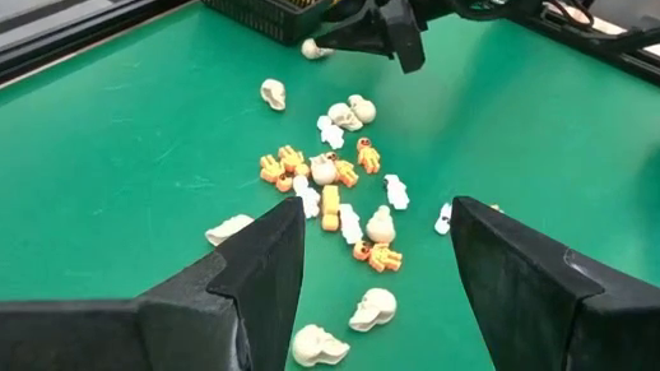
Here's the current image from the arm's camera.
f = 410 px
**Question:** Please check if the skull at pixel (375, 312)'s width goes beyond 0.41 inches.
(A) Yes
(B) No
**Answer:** A

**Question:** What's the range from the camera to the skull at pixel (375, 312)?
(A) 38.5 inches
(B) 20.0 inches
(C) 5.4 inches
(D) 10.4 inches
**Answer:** D

